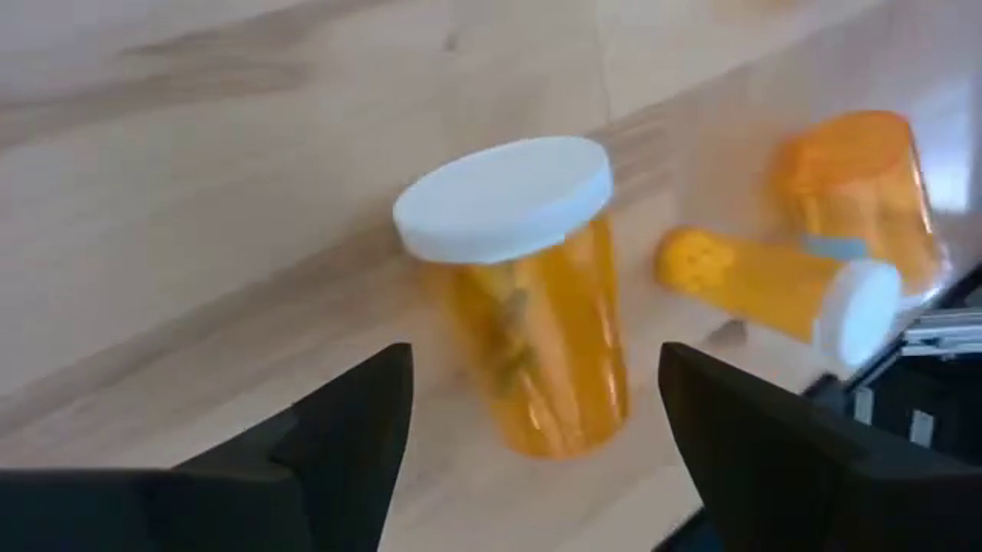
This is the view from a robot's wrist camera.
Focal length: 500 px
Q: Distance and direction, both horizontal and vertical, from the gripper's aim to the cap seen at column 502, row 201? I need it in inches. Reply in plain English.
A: 0.3 inches to the left and 1.5 inches up to line up with the cap seen at column 502, row 201.
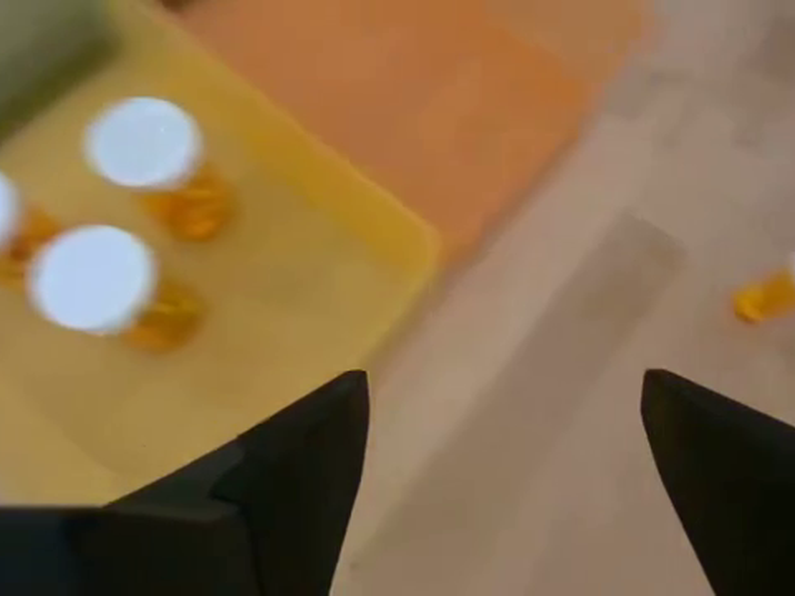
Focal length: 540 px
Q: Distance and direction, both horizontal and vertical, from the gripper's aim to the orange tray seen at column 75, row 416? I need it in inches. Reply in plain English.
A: 7.8 inches to the left and 3.4 inches down to line up with the orange tray seen at column 75, row 416.
